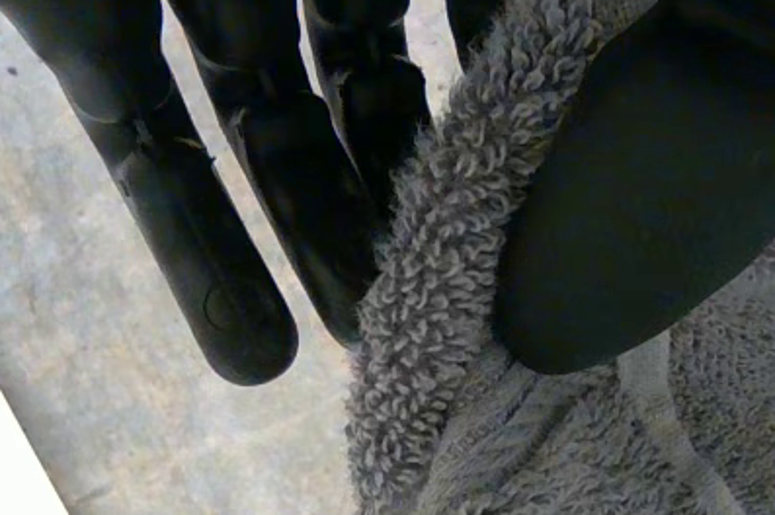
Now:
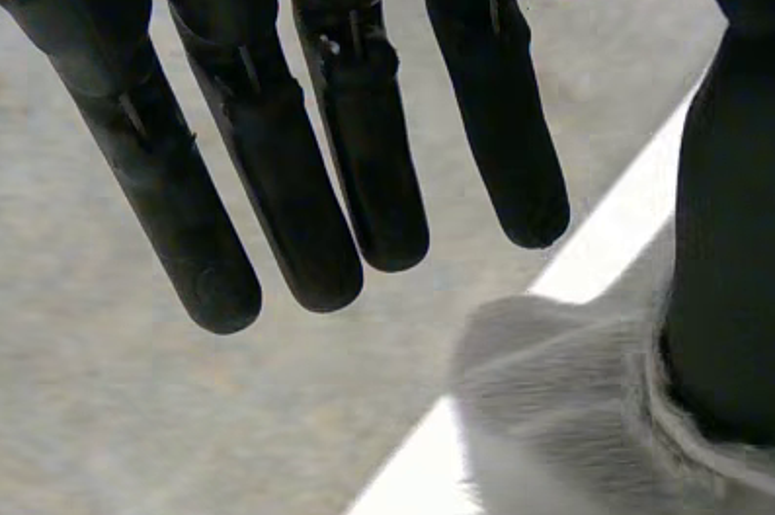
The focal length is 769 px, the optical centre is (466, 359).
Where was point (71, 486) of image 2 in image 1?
[178, 396]
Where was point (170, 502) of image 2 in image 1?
[252, 447]
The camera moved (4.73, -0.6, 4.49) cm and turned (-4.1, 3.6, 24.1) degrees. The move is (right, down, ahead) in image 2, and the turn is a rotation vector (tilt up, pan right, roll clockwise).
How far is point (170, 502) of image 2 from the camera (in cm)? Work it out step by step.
Match in image 1: (252, 447)
Lens distortion: small
With the camera's turn undone = (252, 447) rotated by (4.1, -3.6, -24.1) degrees = (247, 484)
Disparity in x = 247 - 170 = 77 px
Pixels from centre = 247 - 466 = -219 px
Depth = (focal length * move right - pixels from centre * move ahead) / disparity = (769 * 4.73 - (-219) * 4.49) / 77 = (3637.37 - (-983.31)) / 77 = 4620.68 / 77 = 60.0 cm
